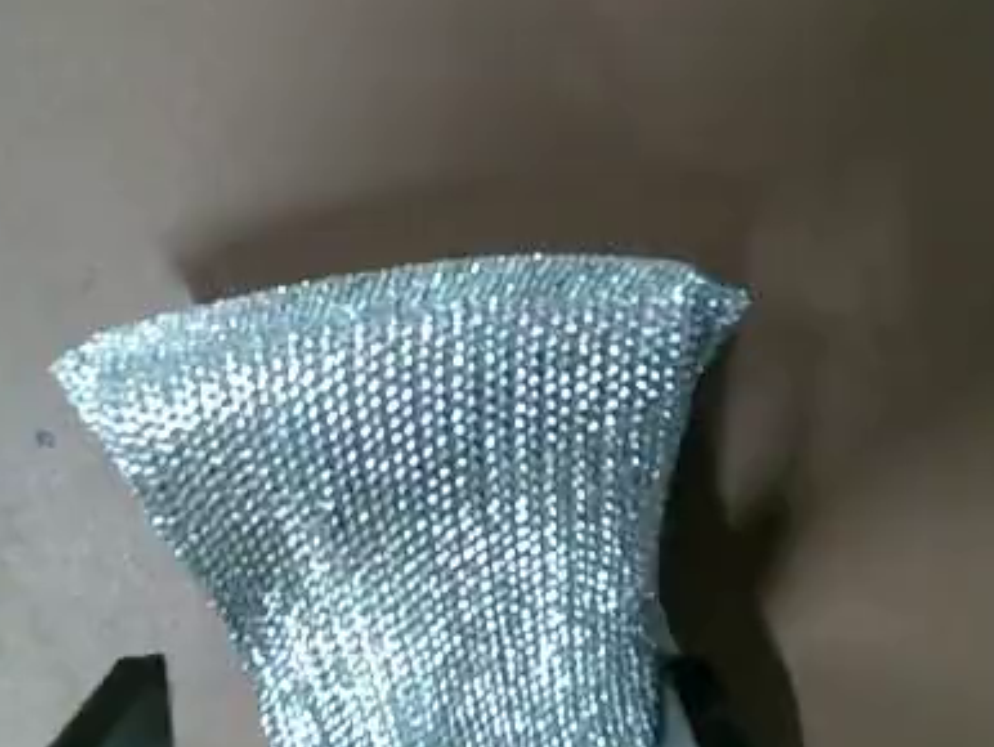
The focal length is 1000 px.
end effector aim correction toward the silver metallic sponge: left: 0.000 m, up: 0.040 m
